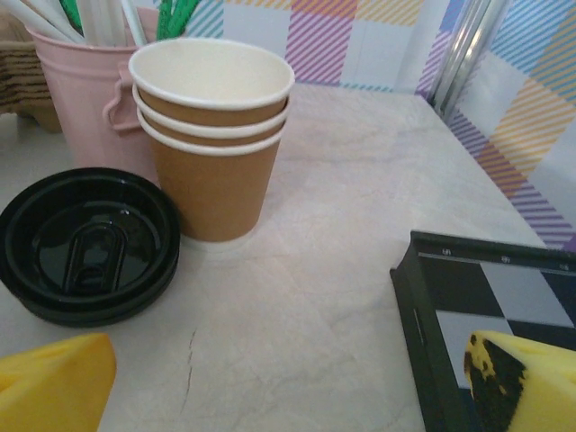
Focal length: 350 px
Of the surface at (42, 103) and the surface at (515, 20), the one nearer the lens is the surface at (42, 103).
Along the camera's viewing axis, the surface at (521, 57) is 43.1 cm out.
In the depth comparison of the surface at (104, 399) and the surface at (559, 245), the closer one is the surface at (104, 399).
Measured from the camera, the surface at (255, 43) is 49.0 cm away.
